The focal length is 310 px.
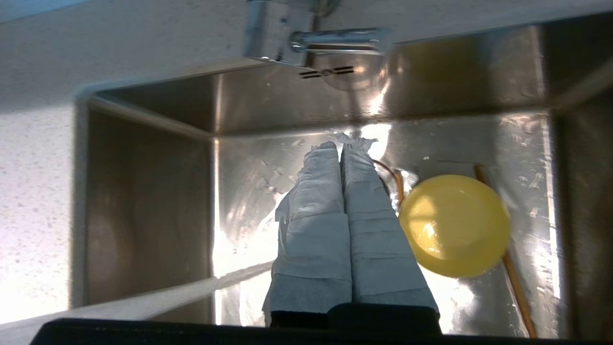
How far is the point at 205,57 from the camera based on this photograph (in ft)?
0.888

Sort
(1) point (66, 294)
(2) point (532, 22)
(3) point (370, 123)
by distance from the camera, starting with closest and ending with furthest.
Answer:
(2) point (532, 22) < (1) point (66, 294) < (3) point (370, 123)

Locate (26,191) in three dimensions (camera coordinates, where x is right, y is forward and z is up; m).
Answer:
(-0.304, 0.330, -0.020)

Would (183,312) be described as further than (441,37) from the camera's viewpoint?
Yes

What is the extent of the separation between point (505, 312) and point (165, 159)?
1.556 feet

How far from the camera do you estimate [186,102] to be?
35.4cm

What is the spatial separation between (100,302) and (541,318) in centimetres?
49.8

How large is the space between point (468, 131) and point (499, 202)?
0.324 ft

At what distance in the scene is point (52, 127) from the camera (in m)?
0.323

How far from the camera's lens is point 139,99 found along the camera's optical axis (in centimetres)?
34.3

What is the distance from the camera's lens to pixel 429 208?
0.368 meters

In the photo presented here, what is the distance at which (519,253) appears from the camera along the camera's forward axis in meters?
0.365

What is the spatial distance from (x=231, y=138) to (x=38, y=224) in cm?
26.1

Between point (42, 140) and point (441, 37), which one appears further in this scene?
point (42, 140)

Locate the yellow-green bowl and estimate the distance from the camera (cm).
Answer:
(455,225), 35.5 cm

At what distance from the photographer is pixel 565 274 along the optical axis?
0.346 meters

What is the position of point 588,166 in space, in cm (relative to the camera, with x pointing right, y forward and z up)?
(28.8, 31.0, 0.7)

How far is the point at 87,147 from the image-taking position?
12.94 inches
